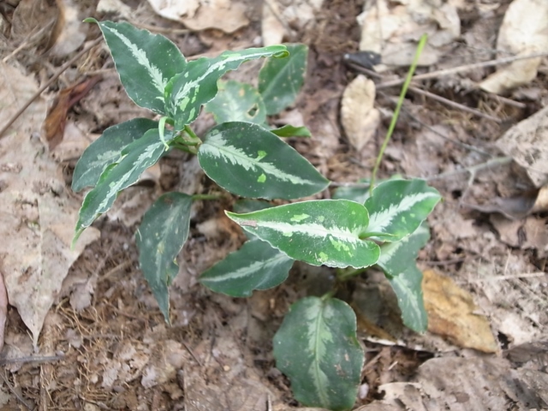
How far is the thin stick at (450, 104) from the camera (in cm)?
30.6
